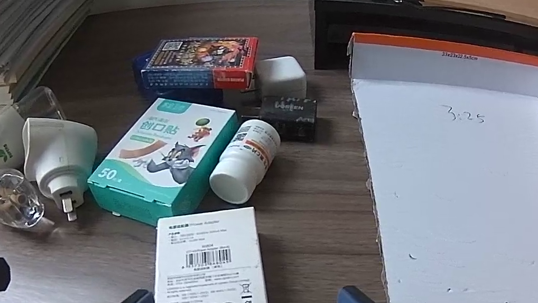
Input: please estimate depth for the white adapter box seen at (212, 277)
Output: 202 mm
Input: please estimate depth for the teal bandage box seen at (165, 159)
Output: 257 mm
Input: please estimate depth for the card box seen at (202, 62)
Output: 300 mm
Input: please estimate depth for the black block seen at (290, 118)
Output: 293 mm
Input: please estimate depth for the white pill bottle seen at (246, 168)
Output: 251 mm
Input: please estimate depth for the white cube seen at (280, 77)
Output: 322 mm
